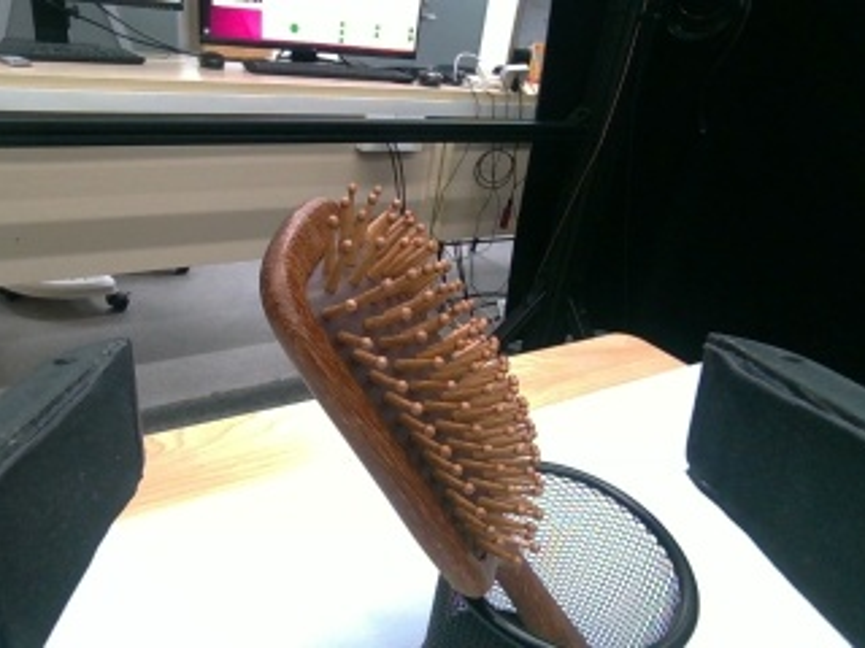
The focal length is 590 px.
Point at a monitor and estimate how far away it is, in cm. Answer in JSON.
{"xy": [368, 28], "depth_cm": 160.4}
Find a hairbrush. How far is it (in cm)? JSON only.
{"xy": [387, 344], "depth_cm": 14.8}
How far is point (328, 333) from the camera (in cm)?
14.4
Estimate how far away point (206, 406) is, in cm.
142.8
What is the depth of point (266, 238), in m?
1.451
